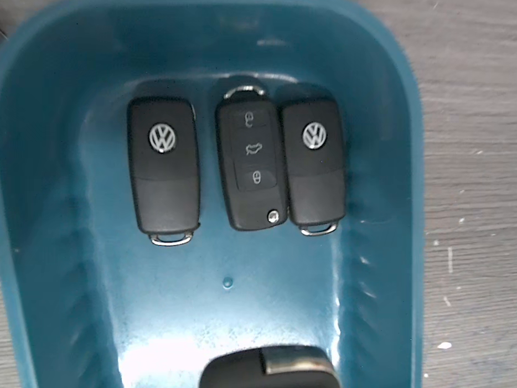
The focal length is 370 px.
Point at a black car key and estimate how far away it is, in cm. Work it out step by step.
Pixel: (164, 167)
Endpoints: (131, 174), (198, 169)
Size in the image = √((198 - 131)² + (174 - 169)²) = 67 px
Actual size ≈ 3.1 cm
Depth = focal length × actual size / size in the image = 370 × 3.1 / 67 = 17.1 cm
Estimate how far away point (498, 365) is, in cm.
26.7
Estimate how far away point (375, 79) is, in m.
0.156
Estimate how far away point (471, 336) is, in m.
0.258
